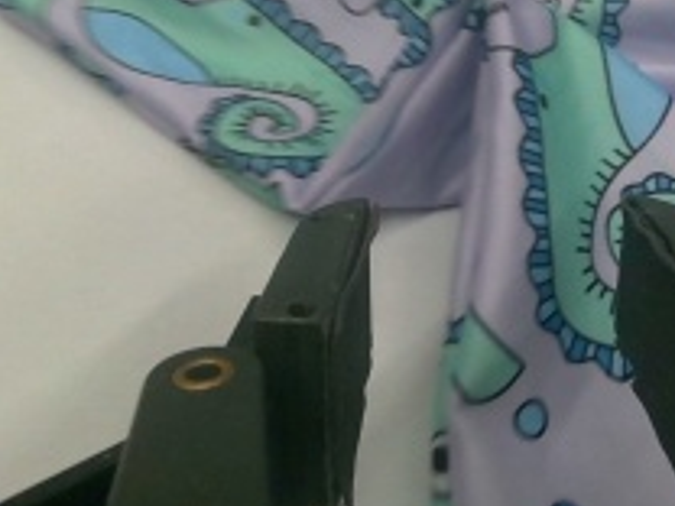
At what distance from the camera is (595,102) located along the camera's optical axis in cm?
11.5

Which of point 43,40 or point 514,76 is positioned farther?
point 43,40

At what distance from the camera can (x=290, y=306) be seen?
7.7cm

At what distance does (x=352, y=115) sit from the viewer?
6.42 inches

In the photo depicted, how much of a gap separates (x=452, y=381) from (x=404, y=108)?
72 millimetres

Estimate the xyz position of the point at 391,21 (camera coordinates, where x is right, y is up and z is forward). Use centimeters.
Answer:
(1.4, 5.8, 17.3)

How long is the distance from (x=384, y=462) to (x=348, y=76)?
0.09 m

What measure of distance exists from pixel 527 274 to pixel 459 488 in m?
0.03

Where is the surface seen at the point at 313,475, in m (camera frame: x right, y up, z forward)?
(-0.002, -0.023, 0.077)

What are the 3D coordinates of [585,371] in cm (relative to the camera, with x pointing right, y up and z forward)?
(3.7, -1.8, 10.1)

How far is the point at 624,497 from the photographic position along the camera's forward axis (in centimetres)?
9.4

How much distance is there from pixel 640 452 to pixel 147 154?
12.2 centimetres

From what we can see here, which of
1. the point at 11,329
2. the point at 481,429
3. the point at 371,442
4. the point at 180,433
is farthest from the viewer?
the point at 11,329

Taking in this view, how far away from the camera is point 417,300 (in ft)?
0.46

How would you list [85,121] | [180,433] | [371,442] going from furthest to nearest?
[85,121] > [371,442] > [180,433]

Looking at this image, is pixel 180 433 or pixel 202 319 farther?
pixel 202 319

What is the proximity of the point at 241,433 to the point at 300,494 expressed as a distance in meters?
0.02

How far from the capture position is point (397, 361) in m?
0.13

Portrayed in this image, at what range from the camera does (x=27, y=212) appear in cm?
16.1

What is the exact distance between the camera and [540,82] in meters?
0.12

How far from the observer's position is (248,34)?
17.4 centimetres

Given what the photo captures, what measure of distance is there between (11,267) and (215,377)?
0.330ft

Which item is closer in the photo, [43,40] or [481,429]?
[481,429]
